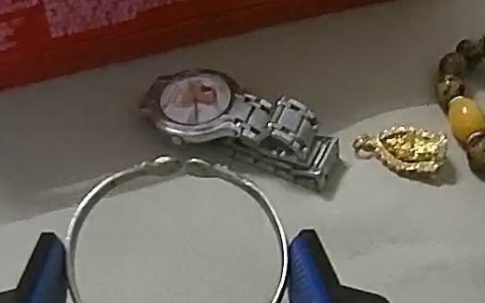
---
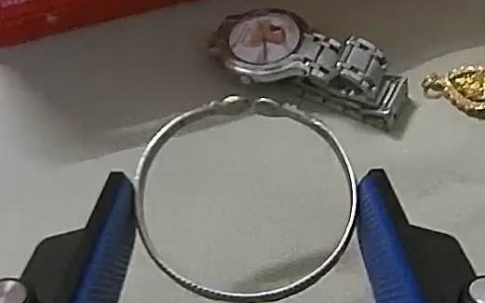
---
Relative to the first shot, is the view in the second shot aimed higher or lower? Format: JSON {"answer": "lower"}
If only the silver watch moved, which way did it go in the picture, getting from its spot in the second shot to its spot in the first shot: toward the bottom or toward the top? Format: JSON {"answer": "toward the bottom"}
